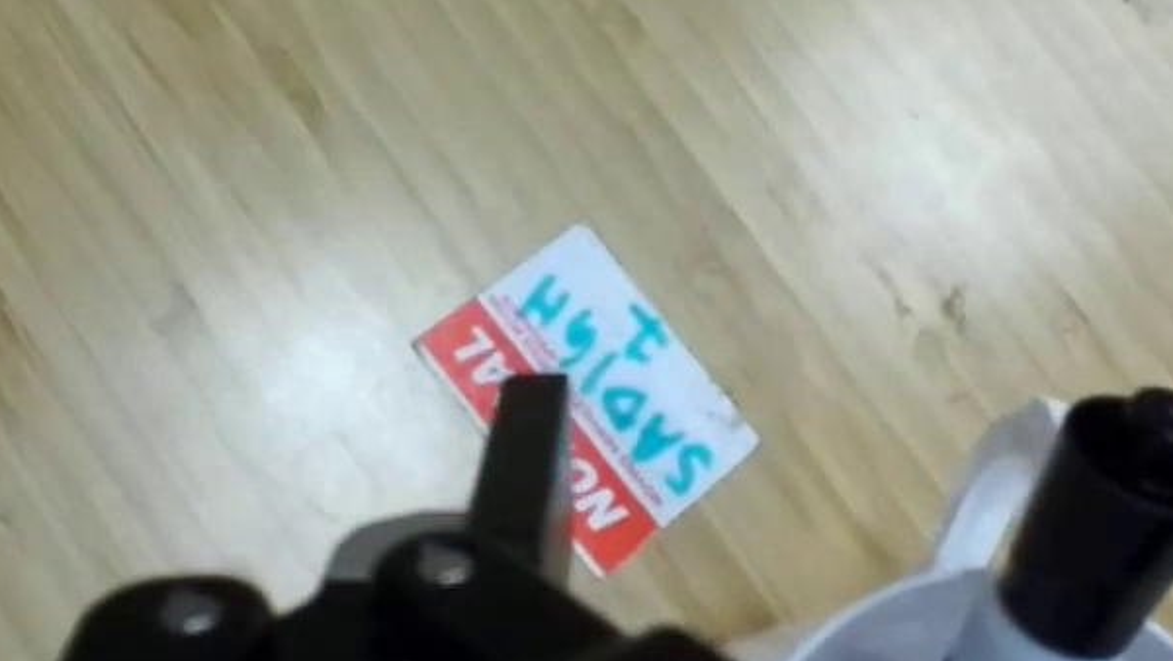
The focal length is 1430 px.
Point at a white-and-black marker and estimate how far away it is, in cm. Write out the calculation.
Pixel: (1138, 484)
Endpoints: (1010, 552), (1144, 620)
Size in pixels = √((1144 − 1010)² + (620 − 552)²) = 150 px
Physical size ≈ 1.4 cm
Distance = focal length × physical size ÷ size in pixels = 1430 × 1.4 ÷ 150 = 13.3 cm
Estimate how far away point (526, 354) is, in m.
0.24
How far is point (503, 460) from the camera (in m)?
0.13
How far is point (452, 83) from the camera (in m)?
0.25
